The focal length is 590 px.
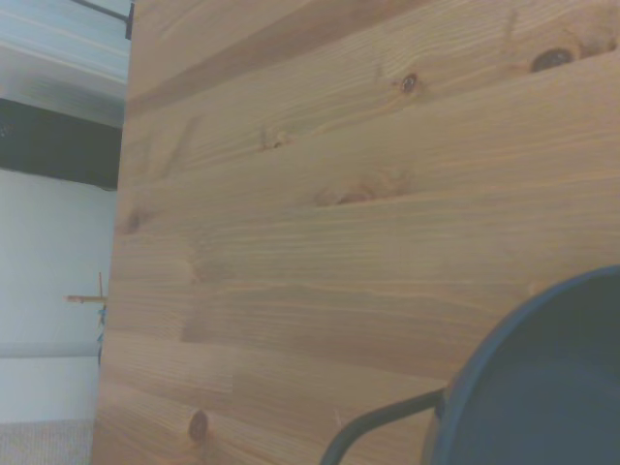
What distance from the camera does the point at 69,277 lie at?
6.841ft

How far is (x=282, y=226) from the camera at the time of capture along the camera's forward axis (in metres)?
0.387

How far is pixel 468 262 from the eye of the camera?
0.277 meters

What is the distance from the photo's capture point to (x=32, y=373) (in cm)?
201.8

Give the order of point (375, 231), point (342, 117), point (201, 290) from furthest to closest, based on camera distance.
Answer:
point (201, 290)
point (342, 117)
point (375, 231)

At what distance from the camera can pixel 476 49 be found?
0.946 ft

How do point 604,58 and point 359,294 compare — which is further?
point 359,294

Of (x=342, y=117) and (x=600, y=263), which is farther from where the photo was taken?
(x=342, y=117)

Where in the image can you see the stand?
(378, 421)

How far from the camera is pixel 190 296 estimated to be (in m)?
0.466

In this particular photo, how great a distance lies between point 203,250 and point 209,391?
10.6 cm

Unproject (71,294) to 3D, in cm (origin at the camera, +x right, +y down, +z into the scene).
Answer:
(-82.3, 20.7, 208.6)

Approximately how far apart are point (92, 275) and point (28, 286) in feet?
0.687

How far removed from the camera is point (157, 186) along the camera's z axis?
20.94 inches

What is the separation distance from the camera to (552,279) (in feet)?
0.806

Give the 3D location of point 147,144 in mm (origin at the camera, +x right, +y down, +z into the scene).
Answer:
(-150, -85, 558)

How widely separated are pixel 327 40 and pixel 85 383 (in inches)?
79.70

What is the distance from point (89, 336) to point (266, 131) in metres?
1.916
